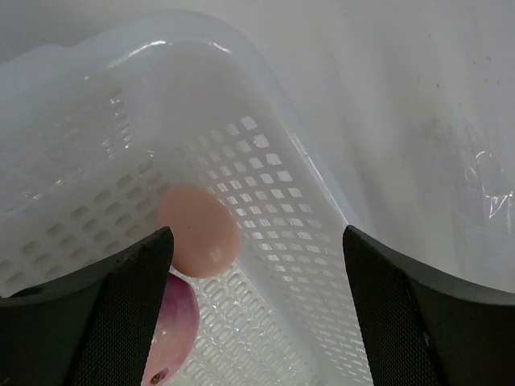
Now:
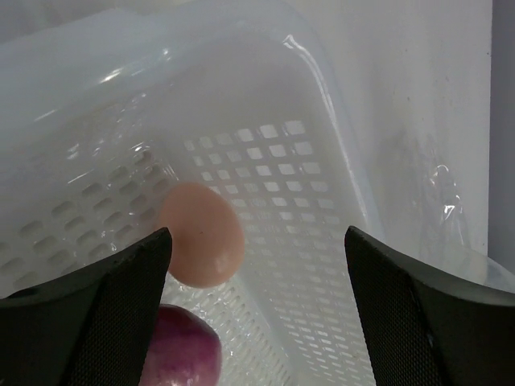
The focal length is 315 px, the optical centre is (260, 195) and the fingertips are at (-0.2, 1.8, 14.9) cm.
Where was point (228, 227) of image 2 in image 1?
[220, 221]
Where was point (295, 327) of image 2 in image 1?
[310, 321]
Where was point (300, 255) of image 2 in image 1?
[293, 247]
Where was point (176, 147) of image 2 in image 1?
[171, 153]
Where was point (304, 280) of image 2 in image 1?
[304, 272]
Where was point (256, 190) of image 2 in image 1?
[240, 187]
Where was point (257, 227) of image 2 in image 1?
[252, 223]
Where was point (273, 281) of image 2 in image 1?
[280, 275]
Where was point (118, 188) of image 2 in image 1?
[126, 193]
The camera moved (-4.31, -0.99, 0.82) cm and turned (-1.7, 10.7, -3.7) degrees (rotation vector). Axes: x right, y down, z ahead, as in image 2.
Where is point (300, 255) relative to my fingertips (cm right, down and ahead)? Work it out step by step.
In image 1: (293, 247)
Lens distortion: small
Without the rotation = (293, 247) rotated by (1.7, -10.7, 3.7) degrees = (231, 237)
Disparity in x = 231 - 300 = -69 px
Pixels from centre = 231 - 260 = -29 px
Depth = (focal length * move right - pixels from centre * move ahead) / disparity = (315 * (-4.31) - (-29) * 0.82) / (-69) = (-1357.65 - (-23.78)) / (-69) = -1333.87 / (-69) = 19.3 cm
Right of the camera = (x - centre x) * depth / focal length = (300 - 260) * 19.3 / 315 = 2.5 cm
Down from the camera = (y - centre y) * depth / focal length = (255 - 195) * 19.3 / 315 = 3.7 cm
From the fingertips = (right, down, depth) - fingertips = (2.5, 3.7, 19.3) - (-0.2, 1.8, 14.9) = (2.7, 1.9, 4.4) cm
Between the fingers? no
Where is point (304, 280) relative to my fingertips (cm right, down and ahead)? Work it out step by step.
In image 1: (304, 272)
Lens distortion: small
Without the rotation = (304, 272) rotated by (1.7, -10.7, 3.7) degrees = (240, 262)
Disparity in x = 240 - 304 = -64 px
Pixels from centre = 240 - 260 = -20 px
Depth = (focal length * move right - pixels from centre * move ahead) / disparity = (315 * (-4.31) - (-20) * 0.82) / (-64) = (-1357.65 - (-16.4)) / (-64) = -1341.25 / (-64) = 21.0 cm
Right of the camera = (x - centre x) * depth / focal length = (304 - 260) * 21.0 / 315 = 2.9 cm
Down from the camera = (y - centre y) * depth / focal length = (280 - 195) * 21.0 / 315 = 5.7 cm
From the fingertips = (right, down, depth) - fingertips = (2.9, 5.7, 21.0) - (-0.2, 1.8, 14.9) = (3.1, 3.9, 6.1) cm
Between the fingers? no
